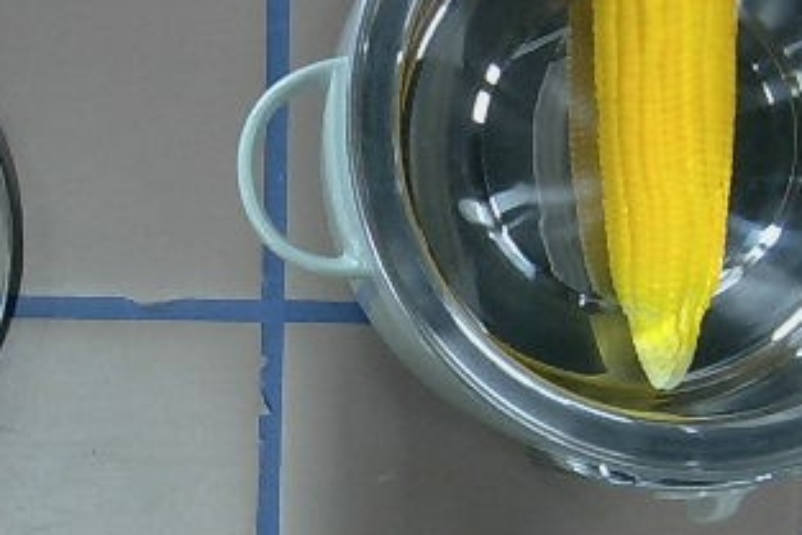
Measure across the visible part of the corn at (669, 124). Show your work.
Actual size ≈ 4.7 cm
Opposite edges: (598, 124), (734, 124)
Size in the image = 734 - 598 = 136 px
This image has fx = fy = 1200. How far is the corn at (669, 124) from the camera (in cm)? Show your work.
Distance from the camera = focal length * actual size / size in the image = 1200 * 4.7 / 136 = 41.5 cm
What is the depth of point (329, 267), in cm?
39.9
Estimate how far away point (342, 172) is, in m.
0.391
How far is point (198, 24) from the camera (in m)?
0.506
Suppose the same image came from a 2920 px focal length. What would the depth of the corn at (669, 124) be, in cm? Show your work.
Distance from the camera = focal length * actual size / size in the image = 2920 * 4.7 / 136 = 100.9 cm
